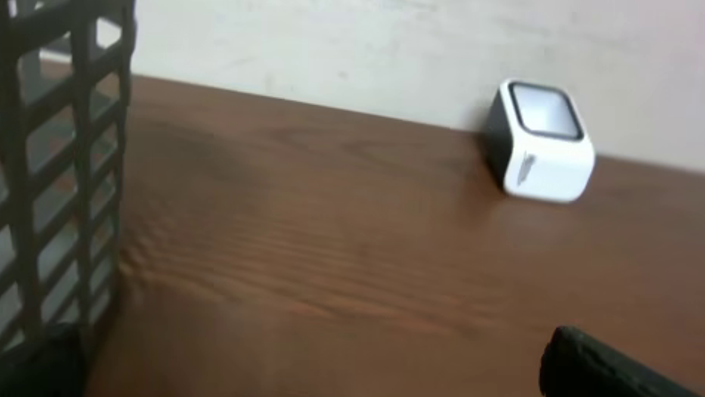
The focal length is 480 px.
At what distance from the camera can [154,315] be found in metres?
0.29

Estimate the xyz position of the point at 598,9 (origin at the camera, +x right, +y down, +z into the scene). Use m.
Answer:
(0.273, -0.211, 0.550)

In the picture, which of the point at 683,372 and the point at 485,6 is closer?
the point at 683,372

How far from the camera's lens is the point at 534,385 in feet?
1.04

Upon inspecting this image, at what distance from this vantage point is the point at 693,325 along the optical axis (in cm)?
40.2

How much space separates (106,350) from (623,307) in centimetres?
37.9

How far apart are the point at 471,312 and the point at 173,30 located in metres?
0.45

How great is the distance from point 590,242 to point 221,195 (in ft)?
1.13

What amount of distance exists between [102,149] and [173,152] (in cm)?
25.9

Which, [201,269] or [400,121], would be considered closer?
[201,269]

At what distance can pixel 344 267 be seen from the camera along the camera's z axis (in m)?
0.37

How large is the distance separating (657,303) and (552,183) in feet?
0.46

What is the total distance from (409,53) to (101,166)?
449 millimetres

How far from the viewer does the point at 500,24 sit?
555 mm

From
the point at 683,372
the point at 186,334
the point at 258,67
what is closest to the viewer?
the point at 186,334

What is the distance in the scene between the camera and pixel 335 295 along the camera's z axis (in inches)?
13.43

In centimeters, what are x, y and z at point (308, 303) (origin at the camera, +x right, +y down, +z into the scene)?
(-3.1, 7.2, 33.0)

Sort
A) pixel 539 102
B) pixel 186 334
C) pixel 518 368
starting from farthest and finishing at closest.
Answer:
pixel 539 102
pixel 518 368
pixel 186 334

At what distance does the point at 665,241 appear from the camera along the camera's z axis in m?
0.50

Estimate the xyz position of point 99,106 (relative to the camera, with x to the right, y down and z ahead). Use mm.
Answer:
(-97, -35, 175)

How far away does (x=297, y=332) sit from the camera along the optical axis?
0.31 meters

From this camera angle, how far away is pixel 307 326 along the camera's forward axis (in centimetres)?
31.3

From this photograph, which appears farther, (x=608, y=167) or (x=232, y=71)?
(x=608, y=167)
